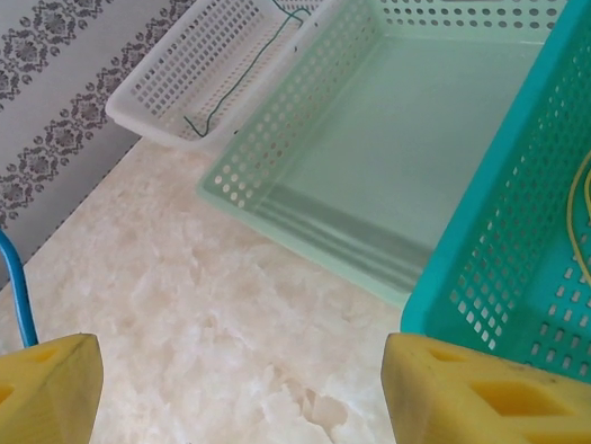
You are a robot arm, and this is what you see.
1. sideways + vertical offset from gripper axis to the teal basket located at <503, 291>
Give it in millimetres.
It's 178 mm right and 118 mm down.
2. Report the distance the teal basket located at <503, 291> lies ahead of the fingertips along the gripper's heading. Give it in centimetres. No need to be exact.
About 17 cm.
